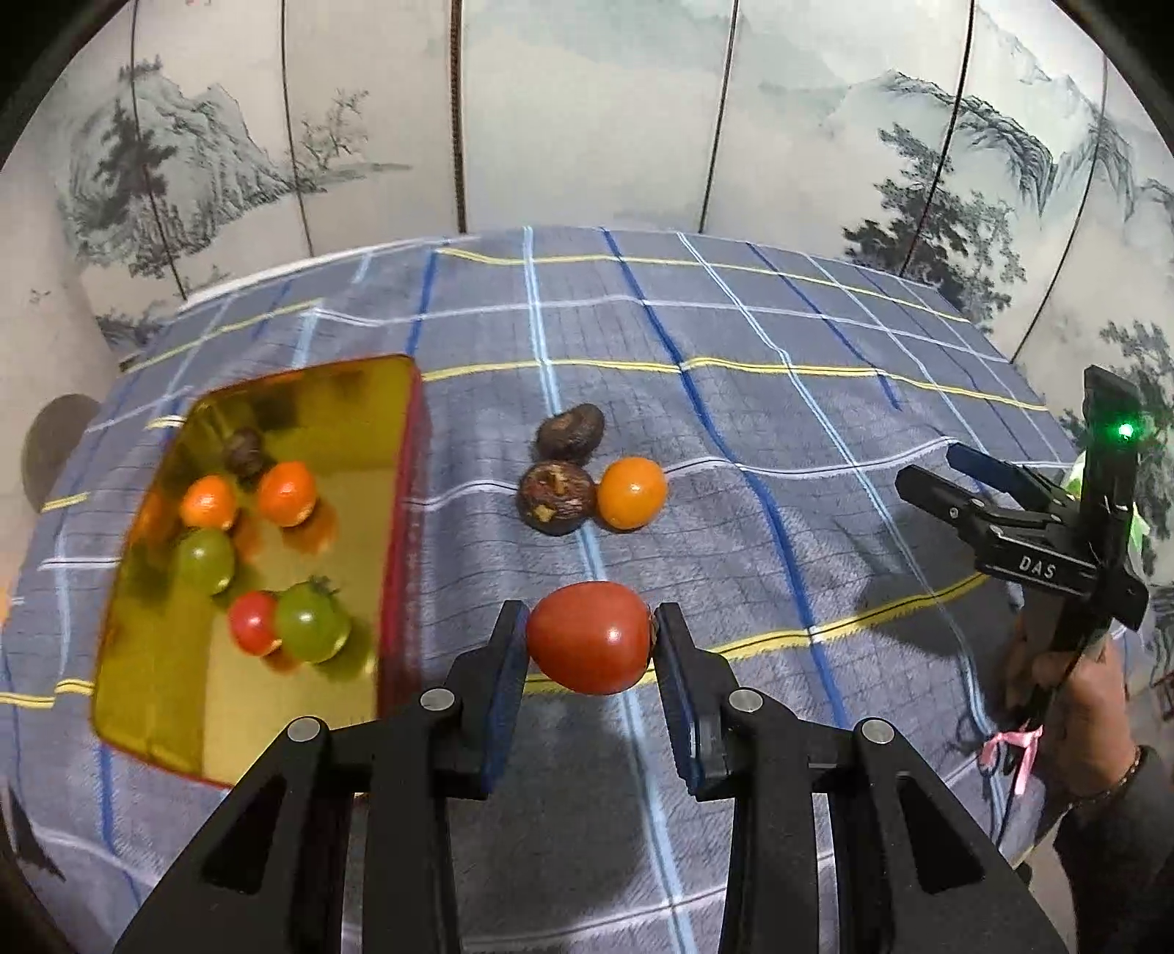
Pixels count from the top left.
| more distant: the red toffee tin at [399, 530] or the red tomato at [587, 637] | the red toffee tin |
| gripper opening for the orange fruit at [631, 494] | 1.4 inches |
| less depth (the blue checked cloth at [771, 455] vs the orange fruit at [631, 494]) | the orange fruit |
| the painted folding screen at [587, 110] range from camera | 23.4 inches |
